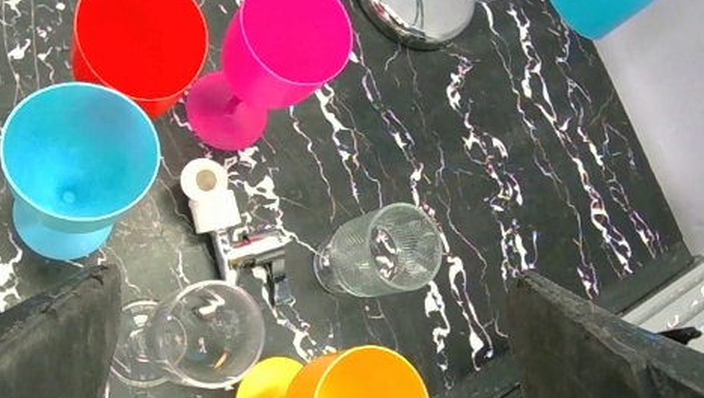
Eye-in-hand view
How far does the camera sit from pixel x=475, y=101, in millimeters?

The camera is 719 mm from pixel x=475, y=101.

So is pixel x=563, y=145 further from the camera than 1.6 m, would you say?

Nope.

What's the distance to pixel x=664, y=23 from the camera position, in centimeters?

78.3 cm, roughly.

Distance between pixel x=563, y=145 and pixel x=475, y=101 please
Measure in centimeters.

Close to 12.5 cm.

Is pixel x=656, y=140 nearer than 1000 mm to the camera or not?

Yep.

